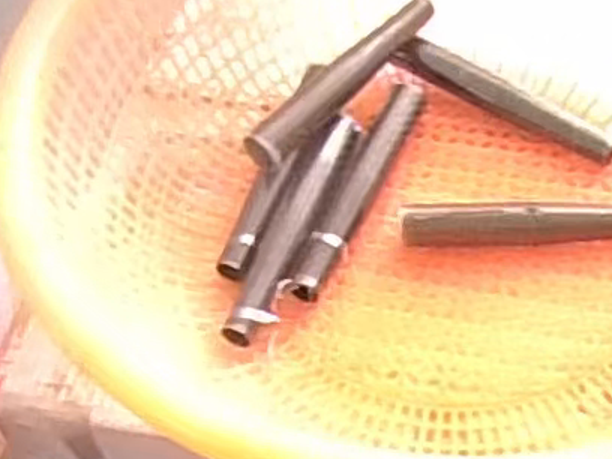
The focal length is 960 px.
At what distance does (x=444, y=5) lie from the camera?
23.25 inches

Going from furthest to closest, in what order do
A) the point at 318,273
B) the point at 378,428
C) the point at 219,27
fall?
the point at 219,27
the point at 318,273
the point at 378,428

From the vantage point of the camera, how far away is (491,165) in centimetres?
54.5

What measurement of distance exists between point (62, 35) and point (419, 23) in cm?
20.8

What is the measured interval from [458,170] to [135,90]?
0.182 metres

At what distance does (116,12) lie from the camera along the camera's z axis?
1.661ft

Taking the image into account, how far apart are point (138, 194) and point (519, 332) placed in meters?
0.209

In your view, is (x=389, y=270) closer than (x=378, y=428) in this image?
No

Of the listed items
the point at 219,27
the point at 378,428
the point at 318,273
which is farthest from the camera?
the point at 219,27

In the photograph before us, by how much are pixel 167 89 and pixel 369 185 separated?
0.124m

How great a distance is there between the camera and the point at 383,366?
47.1 cm

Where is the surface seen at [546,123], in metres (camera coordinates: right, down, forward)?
(0.137, -0.060, 0.540)

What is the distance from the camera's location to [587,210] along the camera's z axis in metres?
0.491

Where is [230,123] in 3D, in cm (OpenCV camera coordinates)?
(-4.4, -6.2, 57.3)

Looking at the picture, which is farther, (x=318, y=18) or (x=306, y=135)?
(x=318, y=18)

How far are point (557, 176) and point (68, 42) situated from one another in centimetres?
26.6

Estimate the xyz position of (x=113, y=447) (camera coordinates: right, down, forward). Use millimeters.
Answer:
(-98, 111, 493)

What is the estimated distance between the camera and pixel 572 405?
0.448 metres

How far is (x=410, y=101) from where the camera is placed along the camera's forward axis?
1.830ft

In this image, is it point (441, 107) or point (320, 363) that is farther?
point (441, 107)

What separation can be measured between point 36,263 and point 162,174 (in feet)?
0.546

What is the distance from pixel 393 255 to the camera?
512 mm

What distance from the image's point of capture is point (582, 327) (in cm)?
47.2
